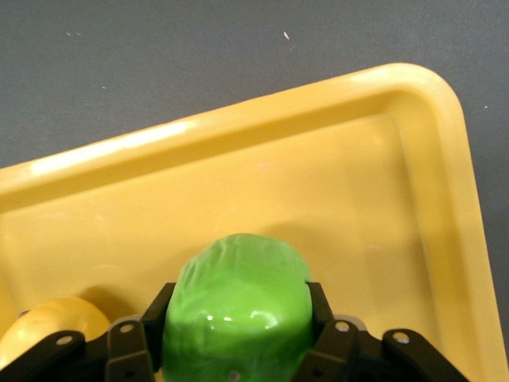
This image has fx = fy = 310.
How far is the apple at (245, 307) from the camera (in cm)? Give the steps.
Physical span ≈ 5.7 cm
Endpoints: (168, 307), (312, 307)
Apparent span = 312 - 168 = 144 px
Depth = focal length · physical span / apparent span = 310 · 5.7 / 144 = 12.3 cm
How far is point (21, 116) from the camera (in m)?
0.198
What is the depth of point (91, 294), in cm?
20.7
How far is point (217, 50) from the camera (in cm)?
19.3
